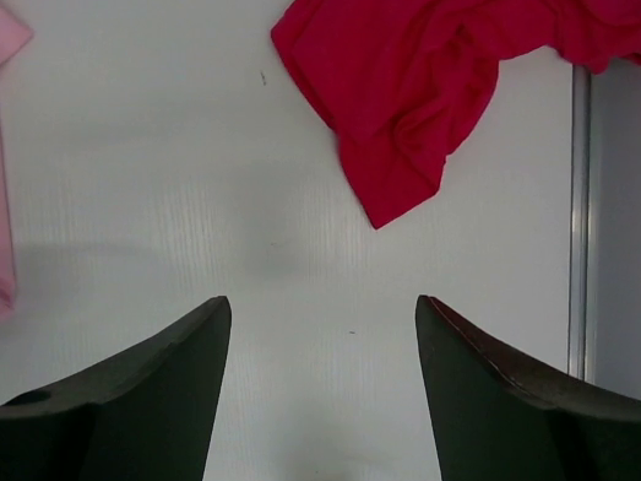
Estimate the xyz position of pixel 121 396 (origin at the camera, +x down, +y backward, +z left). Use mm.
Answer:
(25, -75, 31)

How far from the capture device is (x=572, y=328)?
47.6 cm

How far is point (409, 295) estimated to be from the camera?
0.45 metres

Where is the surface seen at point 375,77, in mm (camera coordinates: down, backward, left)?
(-132, -392, -45)

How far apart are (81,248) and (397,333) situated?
0.959 feet

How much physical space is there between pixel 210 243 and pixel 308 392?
16.5 centimetres

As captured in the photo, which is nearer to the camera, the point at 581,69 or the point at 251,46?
the point at 251,46

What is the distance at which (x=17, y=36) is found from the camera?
384mm

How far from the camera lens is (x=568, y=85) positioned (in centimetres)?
45.3

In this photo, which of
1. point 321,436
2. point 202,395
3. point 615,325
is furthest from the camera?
point 615,325

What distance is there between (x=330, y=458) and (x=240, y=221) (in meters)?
0.24

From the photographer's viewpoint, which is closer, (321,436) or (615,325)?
(321,436)

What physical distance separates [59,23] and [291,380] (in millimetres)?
361

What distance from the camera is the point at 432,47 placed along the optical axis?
0.38 metres

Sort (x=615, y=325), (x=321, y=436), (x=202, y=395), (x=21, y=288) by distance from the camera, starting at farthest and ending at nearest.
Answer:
(x=615, y=325) > (x=321, y=436) > (x=21, y=288) > (x=202, y=395)

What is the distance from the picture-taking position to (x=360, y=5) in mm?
382

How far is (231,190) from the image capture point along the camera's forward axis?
42.0 centimetres

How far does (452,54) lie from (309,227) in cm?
18.8

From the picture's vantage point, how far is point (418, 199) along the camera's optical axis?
0.43 metres

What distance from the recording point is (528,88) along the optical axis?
0.45 meters

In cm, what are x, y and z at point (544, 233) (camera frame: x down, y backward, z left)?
(-0.7, -46.3, -21.9)

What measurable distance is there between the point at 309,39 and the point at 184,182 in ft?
0.52
